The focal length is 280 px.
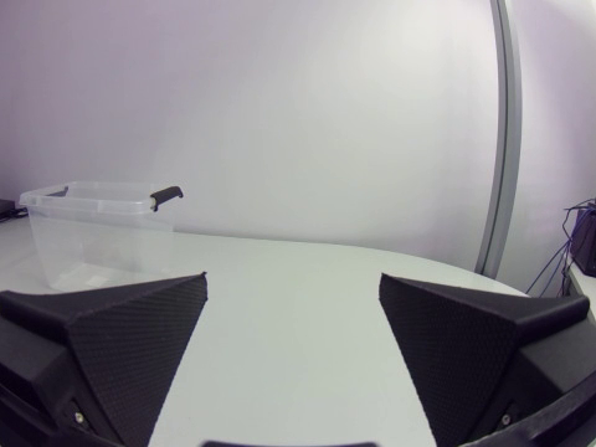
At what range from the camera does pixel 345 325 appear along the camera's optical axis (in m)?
0.414

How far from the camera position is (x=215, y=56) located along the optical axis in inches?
26.47

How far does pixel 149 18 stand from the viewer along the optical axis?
0.616 meters

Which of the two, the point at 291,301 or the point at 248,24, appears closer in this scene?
the point at 291,301

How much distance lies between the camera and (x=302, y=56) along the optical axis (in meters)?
0.685

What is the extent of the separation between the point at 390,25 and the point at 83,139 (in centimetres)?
104.2

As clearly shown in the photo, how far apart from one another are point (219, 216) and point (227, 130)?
0.246m

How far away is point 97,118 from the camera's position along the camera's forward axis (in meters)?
0.693

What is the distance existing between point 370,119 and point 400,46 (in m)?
0.260

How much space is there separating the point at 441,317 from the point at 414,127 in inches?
31.93

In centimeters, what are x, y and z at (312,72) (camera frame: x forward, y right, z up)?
(70.0, 4.0, 41.5)

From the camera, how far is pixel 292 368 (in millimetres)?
317

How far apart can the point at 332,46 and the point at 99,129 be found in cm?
76.0

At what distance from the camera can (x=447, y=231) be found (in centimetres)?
84.2

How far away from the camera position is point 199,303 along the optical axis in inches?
3.72

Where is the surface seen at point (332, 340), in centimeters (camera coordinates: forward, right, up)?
(37.6, 4.8, -16.7)

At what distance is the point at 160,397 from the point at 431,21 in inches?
40.13

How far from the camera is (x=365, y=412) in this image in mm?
246

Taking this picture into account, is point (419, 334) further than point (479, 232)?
No

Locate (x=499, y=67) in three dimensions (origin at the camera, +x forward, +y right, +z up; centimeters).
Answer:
(50.5, 52.2, 39.2)

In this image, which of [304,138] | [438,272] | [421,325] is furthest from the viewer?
[304,138]

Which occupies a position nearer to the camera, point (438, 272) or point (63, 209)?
point (63, 209)

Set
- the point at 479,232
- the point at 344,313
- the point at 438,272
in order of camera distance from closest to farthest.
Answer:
1. the point at 344,313
2. the point at 438,272
3. the point at 479,232
